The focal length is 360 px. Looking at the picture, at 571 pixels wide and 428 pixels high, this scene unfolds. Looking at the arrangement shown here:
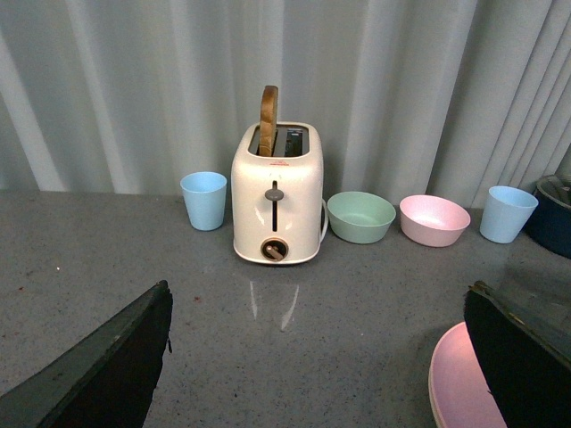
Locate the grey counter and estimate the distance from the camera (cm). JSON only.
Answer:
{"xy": [268, 366], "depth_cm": 39.7}

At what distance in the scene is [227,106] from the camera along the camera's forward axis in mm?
660

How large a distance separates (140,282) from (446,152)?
58.8cm

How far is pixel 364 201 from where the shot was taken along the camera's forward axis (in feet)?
2.23

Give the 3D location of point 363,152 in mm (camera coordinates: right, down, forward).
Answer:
(148, -127, 675)

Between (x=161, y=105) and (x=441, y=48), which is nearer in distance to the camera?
(x=441, y=48)

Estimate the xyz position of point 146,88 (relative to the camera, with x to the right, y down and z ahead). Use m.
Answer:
(-0.250, -0.236, 0.640)

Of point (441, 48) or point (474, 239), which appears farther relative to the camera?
point (474, 239)

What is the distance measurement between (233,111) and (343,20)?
24.4 centimetres

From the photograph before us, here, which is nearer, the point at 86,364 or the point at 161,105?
the point at 86,364

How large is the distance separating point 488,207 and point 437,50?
280 mm

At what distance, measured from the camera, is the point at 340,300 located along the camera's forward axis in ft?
1.62

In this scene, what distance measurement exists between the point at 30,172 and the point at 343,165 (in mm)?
641

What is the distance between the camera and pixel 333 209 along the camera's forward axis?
2.159 ft

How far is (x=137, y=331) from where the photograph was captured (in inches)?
3.09

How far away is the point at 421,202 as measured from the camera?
673 millimetres

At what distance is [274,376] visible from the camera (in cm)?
38.6

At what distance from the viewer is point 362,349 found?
1.386 ft
